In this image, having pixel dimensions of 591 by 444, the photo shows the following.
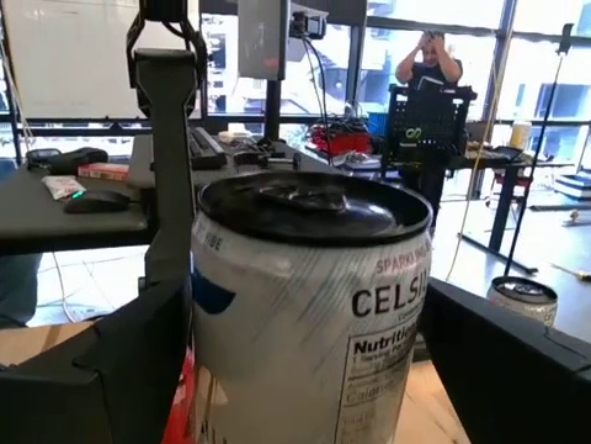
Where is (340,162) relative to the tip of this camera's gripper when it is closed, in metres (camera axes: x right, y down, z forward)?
(0.274, -0.393, 2.415)

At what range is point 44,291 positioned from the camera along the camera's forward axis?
2.02 meters

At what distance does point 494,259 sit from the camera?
301.4 cm

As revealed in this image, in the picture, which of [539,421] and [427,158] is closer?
[539,421]

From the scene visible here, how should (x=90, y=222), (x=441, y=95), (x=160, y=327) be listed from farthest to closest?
(x=441, y=95), (x=90, y=222), (x=160, y=327)

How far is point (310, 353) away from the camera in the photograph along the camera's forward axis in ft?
0.25

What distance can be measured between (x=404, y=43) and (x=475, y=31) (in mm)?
697

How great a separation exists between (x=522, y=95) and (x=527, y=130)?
1472 mm

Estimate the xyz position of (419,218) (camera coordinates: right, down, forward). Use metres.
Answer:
(0.027, -0.001, 0.088)

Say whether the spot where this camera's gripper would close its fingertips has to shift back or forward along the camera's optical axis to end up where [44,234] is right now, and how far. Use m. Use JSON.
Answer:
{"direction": "forward", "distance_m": 0.600}

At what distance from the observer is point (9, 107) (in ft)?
8.80

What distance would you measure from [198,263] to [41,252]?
78.3cm

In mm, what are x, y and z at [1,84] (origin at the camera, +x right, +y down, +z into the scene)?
(-2078, -972, 2697)

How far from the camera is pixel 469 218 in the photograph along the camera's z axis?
142.89 inches

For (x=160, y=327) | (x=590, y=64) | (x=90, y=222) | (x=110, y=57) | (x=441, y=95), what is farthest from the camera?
(x=590, y=64)

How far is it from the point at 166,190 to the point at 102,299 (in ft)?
6.12

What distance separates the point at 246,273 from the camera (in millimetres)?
75

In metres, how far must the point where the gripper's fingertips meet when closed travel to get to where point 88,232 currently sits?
0.73

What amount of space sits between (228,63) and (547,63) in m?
3.02

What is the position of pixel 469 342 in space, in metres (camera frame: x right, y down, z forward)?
(0.036, 0.025, 0.084)

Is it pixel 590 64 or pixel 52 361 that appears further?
pixel 590 64

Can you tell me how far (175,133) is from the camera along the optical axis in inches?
16.92

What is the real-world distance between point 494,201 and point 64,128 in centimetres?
357.9

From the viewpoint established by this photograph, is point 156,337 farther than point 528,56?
No

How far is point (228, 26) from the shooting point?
297.3cm

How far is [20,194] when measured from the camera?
870 mm

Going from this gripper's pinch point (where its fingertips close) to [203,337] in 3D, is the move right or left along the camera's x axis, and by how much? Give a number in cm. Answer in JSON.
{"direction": "left", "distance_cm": 2.5}
